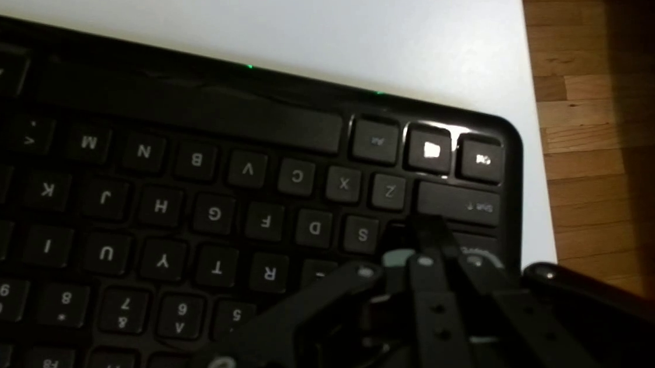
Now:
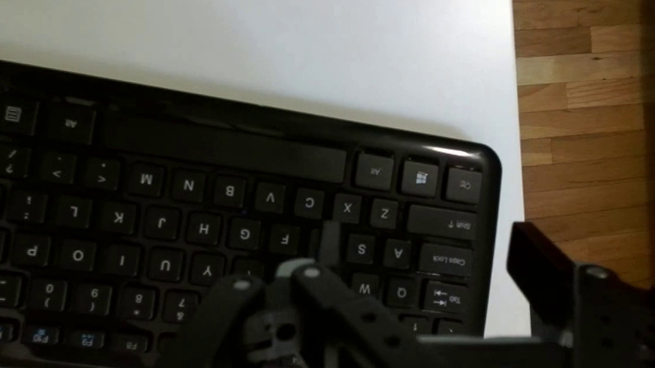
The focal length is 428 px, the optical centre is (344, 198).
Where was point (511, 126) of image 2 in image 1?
[527, 101]
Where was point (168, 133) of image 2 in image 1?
[121, 87]
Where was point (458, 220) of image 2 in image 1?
[478, 201]
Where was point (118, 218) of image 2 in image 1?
[47, 190]
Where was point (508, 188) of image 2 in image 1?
[530, 172]
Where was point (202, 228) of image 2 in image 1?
[159, 206]
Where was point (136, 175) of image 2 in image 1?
[75, 137]
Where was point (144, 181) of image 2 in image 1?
[86, 144]
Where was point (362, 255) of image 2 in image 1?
[363, 242]
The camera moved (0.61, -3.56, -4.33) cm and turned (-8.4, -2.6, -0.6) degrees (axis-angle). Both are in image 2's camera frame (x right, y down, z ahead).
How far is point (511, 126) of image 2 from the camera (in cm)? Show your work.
In image 1: (527, 101)
Lens distortion: small
With the camera's turn undone = (527, 101) rotated by (8.4, 2.6, 0.6) degrees = (561, 32)
Parallax in y = 32 - 126 = -94 px
Pixels from centre = 32 - 198 = -166 px
Depth = (focal length * move down - pixels from centre * move ahead) / parallax = (428 * (-3.56) - (-166) * (-4.33)) / (-94) = (-1523.68 - 718.78) / (-94) = -2242.46 / (-94) = 23.9 cm
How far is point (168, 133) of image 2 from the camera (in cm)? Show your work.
In image 1: (121, 87)
Lens distortion: small
With the camera's turn undone = (121, 87) rotated by (8.4, 2.6, 0.6) degrees = (136, 18)
Parallax in y = 18 - 133 = -115 px
Pixels from centre = 18 - 198 = -180 px
Depth = (focal length * move down - pixels from centre * move ahead) / parallax = (428 * (-3.56) - (-180) * (-4.33)) / (-115) = (-1523.68 - 779.4) / (-115) = -2303.08 / (-115) = 20.0 cm
